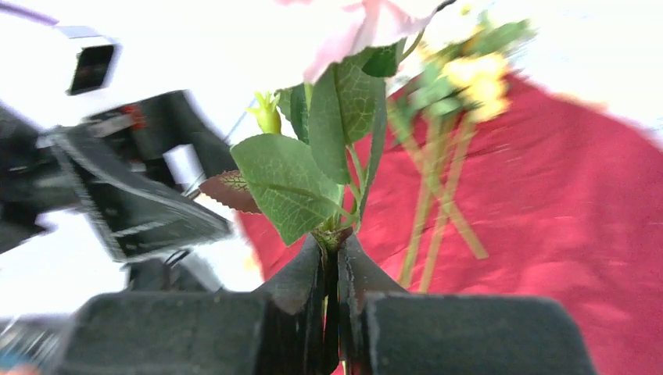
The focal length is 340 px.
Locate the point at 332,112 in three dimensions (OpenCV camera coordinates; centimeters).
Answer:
(-0.1, -2.3, 9.9)

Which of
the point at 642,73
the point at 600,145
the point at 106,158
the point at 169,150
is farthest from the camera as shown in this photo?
the point at 642,73

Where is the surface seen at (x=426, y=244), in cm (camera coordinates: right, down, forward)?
(13.0, 7.6, 48.0)

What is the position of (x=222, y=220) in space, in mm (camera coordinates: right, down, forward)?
(-81, 21, 244)

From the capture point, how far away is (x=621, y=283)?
0.359 meters

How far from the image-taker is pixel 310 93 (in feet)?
0.311

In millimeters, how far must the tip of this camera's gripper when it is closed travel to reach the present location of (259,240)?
489

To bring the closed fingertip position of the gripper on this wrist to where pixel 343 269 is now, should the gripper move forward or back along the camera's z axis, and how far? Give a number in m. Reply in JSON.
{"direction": "back", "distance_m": 0.055}

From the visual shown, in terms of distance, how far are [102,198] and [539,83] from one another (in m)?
0.579

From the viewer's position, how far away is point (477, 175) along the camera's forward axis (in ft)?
1.605

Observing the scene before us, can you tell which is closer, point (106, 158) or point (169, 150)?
point (106, 158)

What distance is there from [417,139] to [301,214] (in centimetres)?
48.9

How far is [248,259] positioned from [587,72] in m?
0.621

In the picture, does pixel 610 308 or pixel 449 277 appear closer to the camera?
pixel 610 308

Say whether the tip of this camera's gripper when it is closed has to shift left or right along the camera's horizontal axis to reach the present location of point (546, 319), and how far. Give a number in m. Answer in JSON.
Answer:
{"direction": "right", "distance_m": 0.021}

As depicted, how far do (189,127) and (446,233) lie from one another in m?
0.354

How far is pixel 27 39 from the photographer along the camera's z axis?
0.556 m

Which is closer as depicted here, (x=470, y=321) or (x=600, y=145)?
(x=470, y=321)

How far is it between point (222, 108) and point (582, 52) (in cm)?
74.7

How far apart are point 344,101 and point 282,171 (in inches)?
1.09

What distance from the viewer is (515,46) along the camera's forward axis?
0.556 meters

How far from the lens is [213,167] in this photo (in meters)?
0.330

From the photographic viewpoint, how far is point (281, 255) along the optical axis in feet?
1.914

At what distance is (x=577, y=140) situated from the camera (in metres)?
0.435

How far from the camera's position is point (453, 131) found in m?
0.532

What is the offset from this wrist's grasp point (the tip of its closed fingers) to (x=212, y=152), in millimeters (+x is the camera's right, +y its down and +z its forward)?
(-117, -56, 176)

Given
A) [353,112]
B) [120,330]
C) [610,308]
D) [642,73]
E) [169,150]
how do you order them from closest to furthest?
[120,330] → [353,112] → [169,150] → [610,308] → [642,73]
